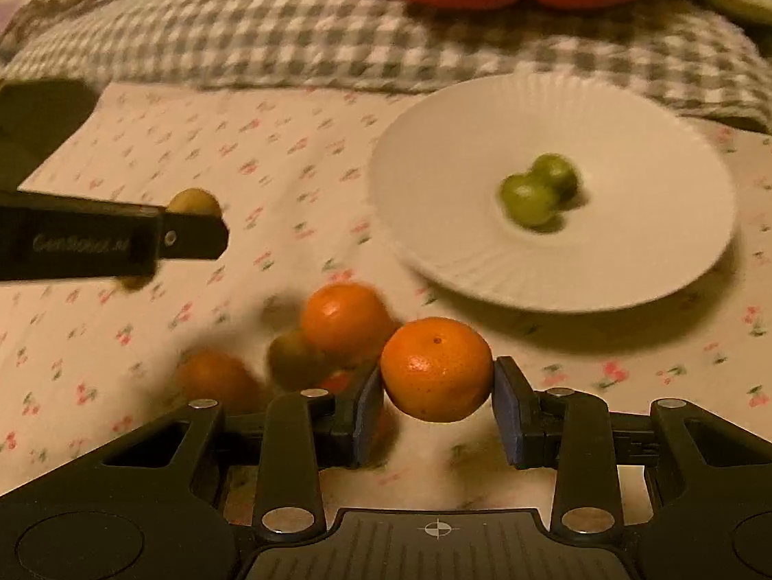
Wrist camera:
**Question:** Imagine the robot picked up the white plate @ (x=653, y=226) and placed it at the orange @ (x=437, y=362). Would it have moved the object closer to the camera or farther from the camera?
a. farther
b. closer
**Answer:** b

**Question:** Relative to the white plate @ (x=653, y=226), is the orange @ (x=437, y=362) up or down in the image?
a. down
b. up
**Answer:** a

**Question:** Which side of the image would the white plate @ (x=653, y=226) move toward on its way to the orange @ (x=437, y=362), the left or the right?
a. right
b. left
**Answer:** b

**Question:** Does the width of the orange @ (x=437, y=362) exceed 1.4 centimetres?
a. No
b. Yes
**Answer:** b

